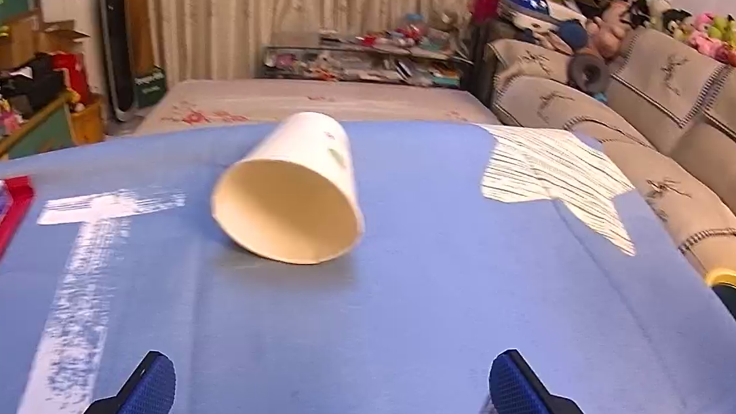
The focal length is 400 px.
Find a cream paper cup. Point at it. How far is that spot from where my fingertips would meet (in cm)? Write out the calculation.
Where the fingertips would meet: at (327, 354), depth ≈ 13.1 cm
Cream paper cup: at (289, 188), depth ≈ 20.7 cm
Forward = object depth − fingertip depth = 20.7 − 13.1 = 7.6 cm
Right of the fingertips ≈ -2.0 cm
Down from the fingertips ≈ -6.7 cm
Total distance = √(forward² + right² + down²) = √(7.6² + (-2.0)² + (-6.7)²) = 10.3 cm
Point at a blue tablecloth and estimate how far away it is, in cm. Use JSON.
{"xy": [397, 316], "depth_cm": 20.3}
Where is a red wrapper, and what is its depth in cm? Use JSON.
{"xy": [8, 236], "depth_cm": 22.3}
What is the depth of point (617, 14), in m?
1.56
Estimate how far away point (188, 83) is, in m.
2.23
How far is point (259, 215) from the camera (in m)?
0.22
